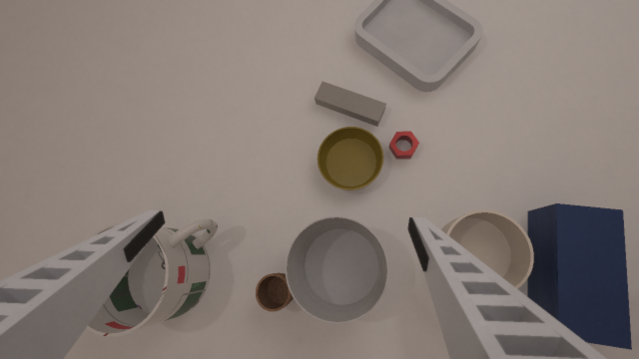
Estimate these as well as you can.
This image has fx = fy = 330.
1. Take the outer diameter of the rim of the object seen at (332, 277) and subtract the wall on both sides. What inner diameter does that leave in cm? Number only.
8.3
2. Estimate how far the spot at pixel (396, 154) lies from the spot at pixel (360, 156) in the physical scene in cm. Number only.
3.8
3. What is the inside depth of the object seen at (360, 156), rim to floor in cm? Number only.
1.6
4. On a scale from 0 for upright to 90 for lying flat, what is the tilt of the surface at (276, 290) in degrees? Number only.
90
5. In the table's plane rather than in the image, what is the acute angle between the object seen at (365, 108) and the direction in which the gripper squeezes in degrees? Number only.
23
